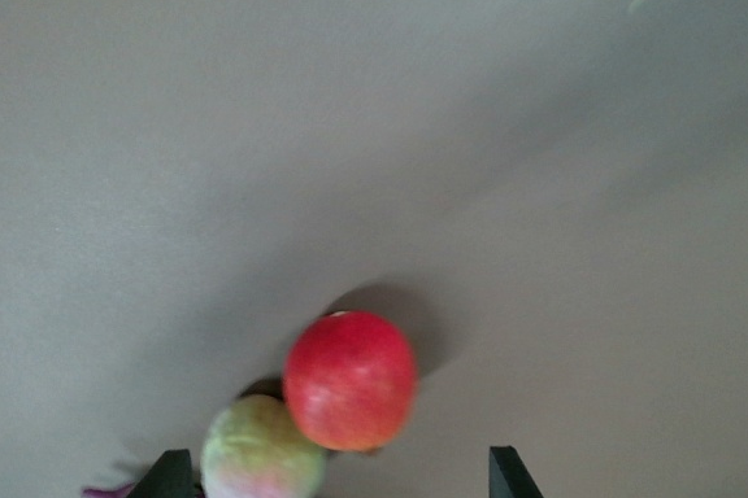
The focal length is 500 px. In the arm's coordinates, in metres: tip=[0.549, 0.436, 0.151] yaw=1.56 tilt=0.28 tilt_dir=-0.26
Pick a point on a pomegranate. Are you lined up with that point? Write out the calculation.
Pomegranate: at (348, 378)
Where the gripper would land: (371, 274)
Error right in the picture ~ -0.010 m
Error up in the picture ~ -0.035 m
Picture right, in the arm's axes = (cos(yaw), sin(yaw)) = (cos(1.56), sin(1.56)) = (0.011, 1.000)
Picture up, in the arm's axes = (-sin(yaw), cos(yaw)) = (-1.000, 0.011)
Move = error right * picture right + error up * picture up = -0.010 * (0.011, 1.000) + (-0.035) * (-1.000, 0.011) = (0.035, -0.010) m
Goal = tip + move = (0.549, 0.436) + (0.035, -0.010) = (0.584, 0.426) m
Distance to move = sqrt(0.035**2 + (-0.010)**2) = 0.036 m
Lined up (within 0.02 m)? 0.036 >= 0.02, so no
